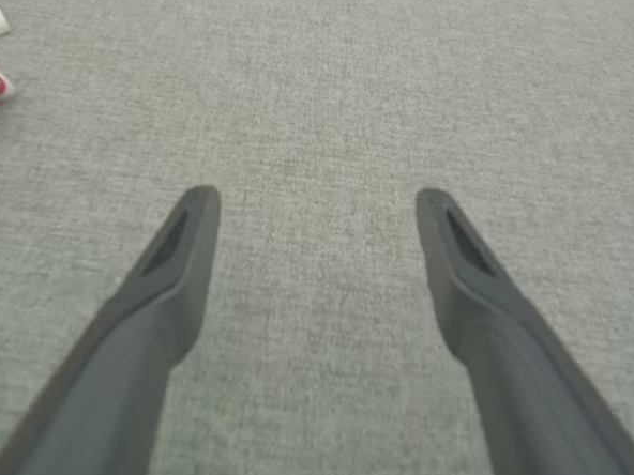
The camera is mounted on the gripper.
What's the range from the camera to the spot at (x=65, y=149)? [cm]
~14.7 centimeters
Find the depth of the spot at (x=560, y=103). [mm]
~186 millimeters
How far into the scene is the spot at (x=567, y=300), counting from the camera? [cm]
~13.6 centimeters
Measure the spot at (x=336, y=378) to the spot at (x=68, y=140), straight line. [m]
~0.099 meters
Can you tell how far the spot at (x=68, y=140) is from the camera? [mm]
~148 millimeters
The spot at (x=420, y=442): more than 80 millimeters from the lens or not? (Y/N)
Y
